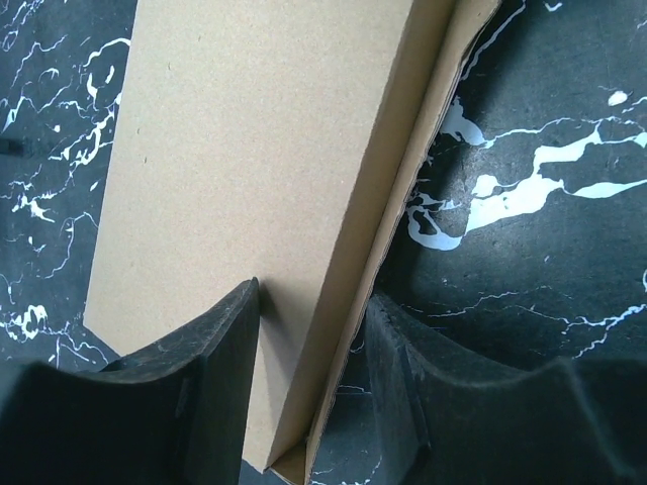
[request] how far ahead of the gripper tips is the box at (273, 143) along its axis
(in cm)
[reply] 3
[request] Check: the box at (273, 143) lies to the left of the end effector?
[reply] Yes.
